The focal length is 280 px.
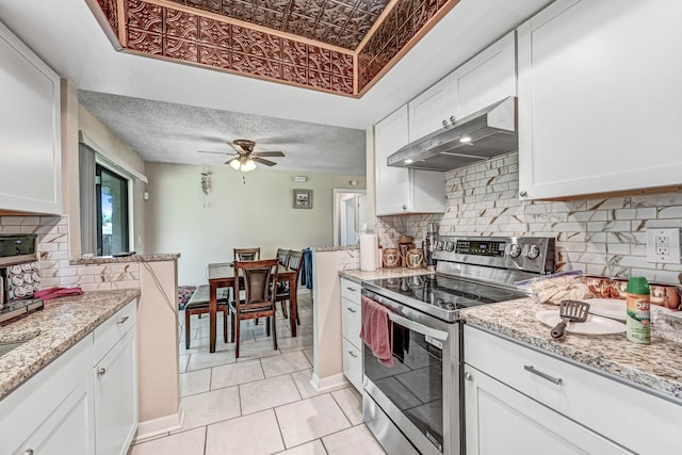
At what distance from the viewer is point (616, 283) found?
3.83 ft

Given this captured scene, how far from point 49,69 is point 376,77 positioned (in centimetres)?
178

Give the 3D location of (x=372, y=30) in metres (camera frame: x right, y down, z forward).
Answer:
(0.19, -1.17, 1.68)

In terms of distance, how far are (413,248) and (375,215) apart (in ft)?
1.46

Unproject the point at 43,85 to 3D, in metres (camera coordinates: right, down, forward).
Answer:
(-1.53, -0.73, 1.45)

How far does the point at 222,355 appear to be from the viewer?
2771 millimetres

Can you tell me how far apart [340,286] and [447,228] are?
946 millimetres

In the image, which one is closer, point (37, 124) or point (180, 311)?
point (37, 124)

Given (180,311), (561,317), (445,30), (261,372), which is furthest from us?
(180,311)

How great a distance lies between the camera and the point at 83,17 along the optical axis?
118 cm

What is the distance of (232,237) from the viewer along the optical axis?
16.1 ft

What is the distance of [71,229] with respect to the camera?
166cm

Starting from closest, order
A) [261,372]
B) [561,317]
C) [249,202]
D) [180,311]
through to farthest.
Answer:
[561,317]
[261,372]
[180,311]
[249,202]

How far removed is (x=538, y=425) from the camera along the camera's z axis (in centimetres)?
88

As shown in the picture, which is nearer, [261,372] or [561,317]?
[561,317]

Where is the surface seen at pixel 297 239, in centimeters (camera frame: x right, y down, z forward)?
(-81, 22, 533)

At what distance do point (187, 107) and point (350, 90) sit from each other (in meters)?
1.62

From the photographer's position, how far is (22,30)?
1.24 m

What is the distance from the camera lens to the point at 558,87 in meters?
1.13

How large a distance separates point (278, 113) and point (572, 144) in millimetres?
1847

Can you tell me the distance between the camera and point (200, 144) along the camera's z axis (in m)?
3.65

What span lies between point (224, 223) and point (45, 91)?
3.50 meters

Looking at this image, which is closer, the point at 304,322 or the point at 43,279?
the point at 43,279
